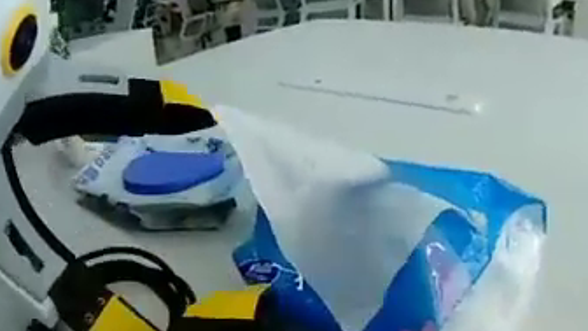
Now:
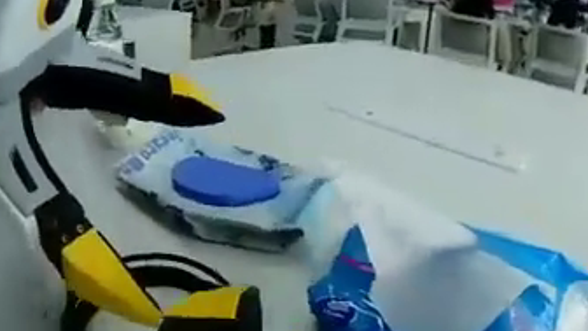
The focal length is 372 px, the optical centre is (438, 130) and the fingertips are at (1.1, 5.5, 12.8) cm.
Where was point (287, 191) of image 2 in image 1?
[229, 168]
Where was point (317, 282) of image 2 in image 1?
[240, 247]
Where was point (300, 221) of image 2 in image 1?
[233, 191]
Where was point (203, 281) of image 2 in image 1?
[150, 268]
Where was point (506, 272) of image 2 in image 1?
[420, 201]
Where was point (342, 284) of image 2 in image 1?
[263, 244]
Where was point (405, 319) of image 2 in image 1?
[317, 269]
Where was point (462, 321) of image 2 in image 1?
[379, 264]
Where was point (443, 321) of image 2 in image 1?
[360, 266]
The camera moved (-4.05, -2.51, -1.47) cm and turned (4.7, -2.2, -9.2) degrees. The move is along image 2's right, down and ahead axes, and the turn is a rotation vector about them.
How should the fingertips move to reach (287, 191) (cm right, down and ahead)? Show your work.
Same point in image 1: (229, 168)
Lens distortion: too large to triangulate
Depth ≈ 29.2 cm
Right of the camera ≈ -12.7 cm
Down from the camera ≈ 5.2 cm
From the fingertips = (right, down, depth) - fingertips = (-12.7, 5.2, 29.2) - (1.1, 5.5, 12.8) = (-13.8, -0.3, 16.4) cm
Between the fingers? no
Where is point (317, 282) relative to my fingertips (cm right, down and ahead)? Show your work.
Same point in image 1: (240, 247)
Lens distortion: too large to triangulate
Depth ≈ 18.2 cm
Right of the camera ≈ -6.6 cm
Down from the camera ≈ 8.3 cm
From the fingertips = (right, down, depth) - fingertips = (-6.6, 8.3, 18.2) - (1.1, 5.5, 12.8) = (-7.7, 2.8, 5.4) cm
Between the fingers? no
